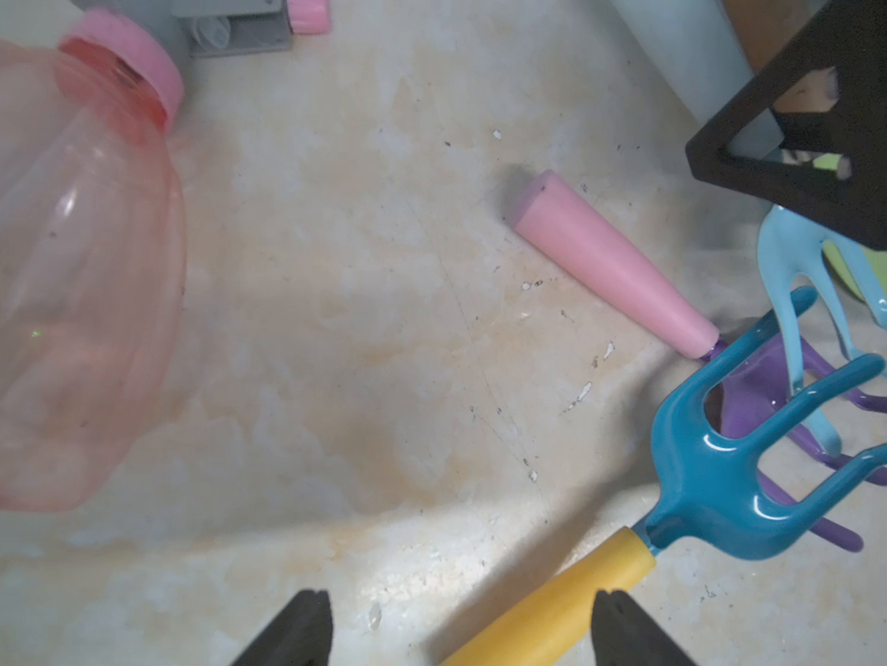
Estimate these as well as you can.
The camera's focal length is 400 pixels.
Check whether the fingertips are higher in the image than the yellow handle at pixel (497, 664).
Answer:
yes
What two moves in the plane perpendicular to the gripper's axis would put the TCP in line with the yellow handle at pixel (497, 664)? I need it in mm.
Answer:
18mm to the right and 69mm down
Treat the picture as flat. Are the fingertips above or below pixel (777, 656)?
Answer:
above
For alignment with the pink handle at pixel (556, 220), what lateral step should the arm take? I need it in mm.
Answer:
43mm to the right
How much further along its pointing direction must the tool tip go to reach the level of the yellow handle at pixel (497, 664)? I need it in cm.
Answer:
2.5cm
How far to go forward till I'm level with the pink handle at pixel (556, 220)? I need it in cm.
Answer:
10.7cm
